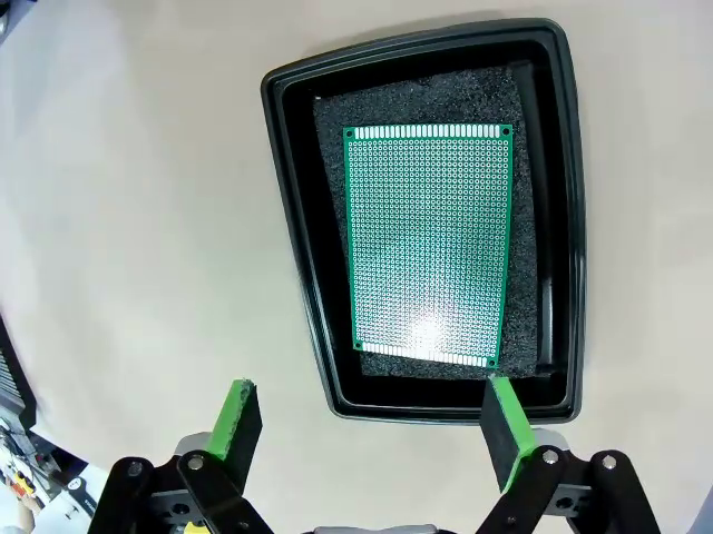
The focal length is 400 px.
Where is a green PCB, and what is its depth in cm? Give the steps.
Pixel: (429, 186)
Edge pixels: (348, 242), (507, 246)
Size in pixels = sqrt((507 - 348)^2 + (246 - 242)^2) = 159 px
Real size: about 7.8 cm
Depth = focal length * real size / size in pixels = 400 * 7.8 / 159 = 19.6 cm
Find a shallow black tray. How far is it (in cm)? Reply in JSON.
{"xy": [530, 45], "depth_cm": 13.4}
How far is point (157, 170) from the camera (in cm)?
24.5
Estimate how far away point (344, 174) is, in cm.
19.6
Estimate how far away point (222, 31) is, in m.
0.20
